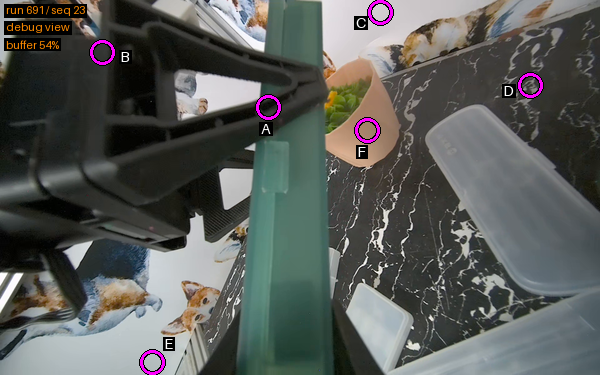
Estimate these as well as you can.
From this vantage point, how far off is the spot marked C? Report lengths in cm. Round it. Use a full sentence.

The camera sees the spot marked C at a depth of 39 centimeters.

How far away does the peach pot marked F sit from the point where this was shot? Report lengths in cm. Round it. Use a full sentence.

The z-distance from the camera to the peach pot marked F is 30 centimeters.

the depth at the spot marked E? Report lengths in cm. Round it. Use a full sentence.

In this image, the depth of the spot marked E is roughly 58 centimeters.

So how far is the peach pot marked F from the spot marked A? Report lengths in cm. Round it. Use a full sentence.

Measured in 3D, the distance from the peach pot marked F to the spot marked A is 25 centimeters.

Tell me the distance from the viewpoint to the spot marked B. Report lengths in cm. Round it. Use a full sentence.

The distance from the camera to the spot marked B is 7 centimeters.

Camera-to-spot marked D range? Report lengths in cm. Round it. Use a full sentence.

The camera is separated from the spot marked D by 26 centimeters.

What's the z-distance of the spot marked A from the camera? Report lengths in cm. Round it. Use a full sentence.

The distance from the camera to the spot marked A is 8 centimeters.

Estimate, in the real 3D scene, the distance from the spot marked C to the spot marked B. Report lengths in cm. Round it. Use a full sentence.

The distance from the spot marked C to the spot marked B is 48 centimeters.

